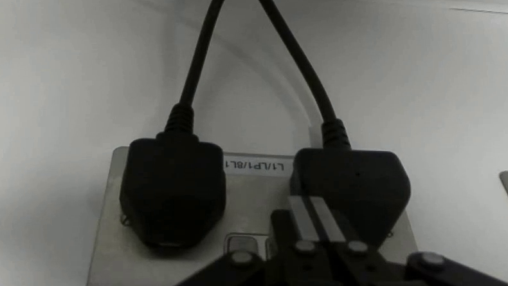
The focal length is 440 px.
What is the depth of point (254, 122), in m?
0.247
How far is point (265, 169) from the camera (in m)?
0.225
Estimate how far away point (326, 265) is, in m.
0.115
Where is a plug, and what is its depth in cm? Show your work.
Position in the image: (172, 188)
Edge pixels: (127, 218), (220, 148)
Apparent size = √((220 - 127)² + (218 - 148)²) = 116 px
Physical size ≈ 5.2 cm
Distance = focal length · physical size / apparent size = 440 · 5.2 / 116 = 19.7 cm
